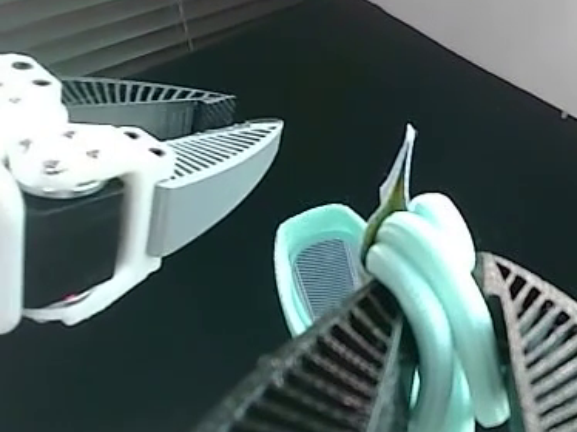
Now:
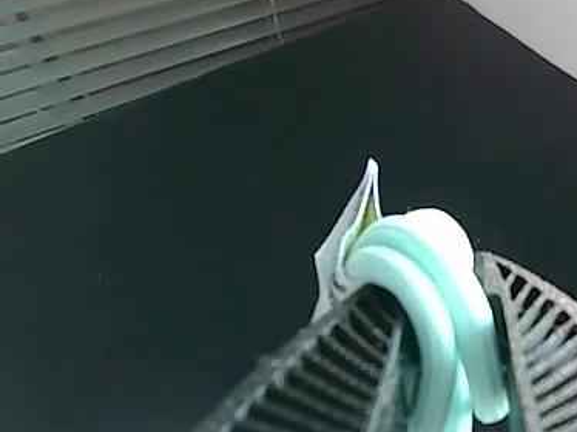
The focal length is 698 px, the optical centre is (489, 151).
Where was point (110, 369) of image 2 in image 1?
[40, 361]
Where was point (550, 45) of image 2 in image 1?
[454, 37]
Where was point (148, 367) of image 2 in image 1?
[79, 356]
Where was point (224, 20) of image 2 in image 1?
[133, 28]
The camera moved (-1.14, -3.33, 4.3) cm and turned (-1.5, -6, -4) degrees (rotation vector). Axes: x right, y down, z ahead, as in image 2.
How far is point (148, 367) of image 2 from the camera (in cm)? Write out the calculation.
In image 1: (79, 356)
Lens distortion: small
Corrected for the turn = (79, 356) rotated by (1.5, 6, 4) degrees = (163, 301)
Disparity in y = 301 - 367 = -66 px
Pixels from centre = 301 - 151 = 150 px
Depth = (focal length × move down - pixels from centre × move ahead) / disparity = (698 × (-3.33) - 150 × 4.3) / (-66) = (-2324.34 - 645) / (-66) = -2969.34 / (-66) = 45.0 cm
